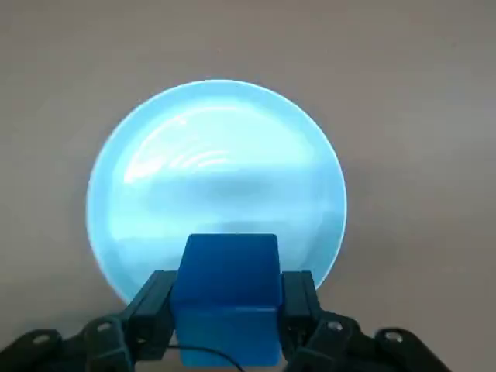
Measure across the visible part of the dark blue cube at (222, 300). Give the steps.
Real size ≈ 4.3 cm
Endpoints: (170, 300), (281, 300)
Size in pixels = 281 − 170 = 111 px
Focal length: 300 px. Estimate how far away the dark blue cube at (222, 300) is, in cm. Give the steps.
Depth = focal length × real size / size in pixels = 300 × 4.3 / 111 = 11.6 cm
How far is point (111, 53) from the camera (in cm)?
21.7
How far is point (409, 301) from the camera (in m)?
0.263
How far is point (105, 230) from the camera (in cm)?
20.9
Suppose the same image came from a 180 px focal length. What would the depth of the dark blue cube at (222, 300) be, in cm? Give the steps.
Depth = focal length × real size / size in pixels = 180 × 4.3 / 111 = 7.0 cm
